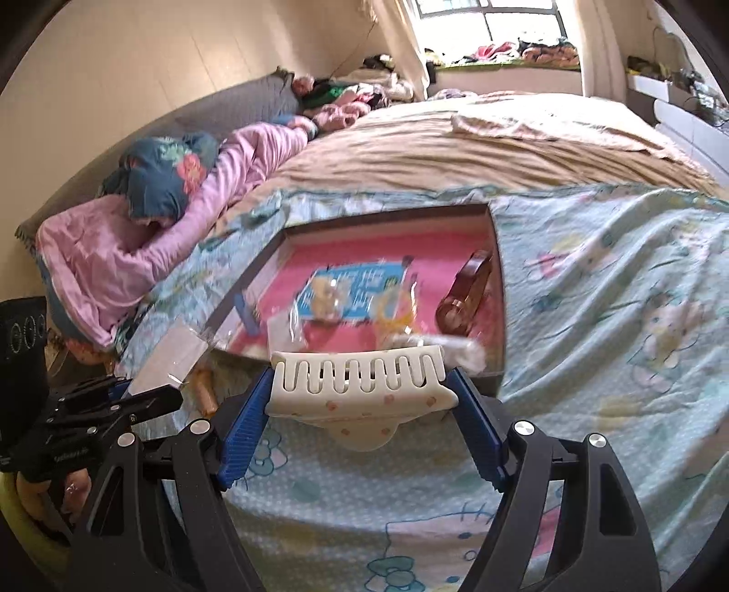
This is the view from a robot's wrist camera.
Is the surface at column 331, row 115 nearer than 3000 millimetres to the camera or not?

yes

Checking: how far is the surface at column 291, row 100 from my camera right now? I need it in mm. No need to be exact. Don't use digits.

one thousand six hundred ninety-six millimetres

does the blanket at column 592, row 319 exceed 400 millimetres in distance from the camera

no

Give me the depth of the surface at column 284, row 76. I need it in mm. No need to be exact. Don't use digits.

one thousand six hundred twenty millimetres

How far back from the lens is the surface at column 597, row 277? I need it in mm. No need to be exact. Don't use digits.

one hundred ninety-six millimetres

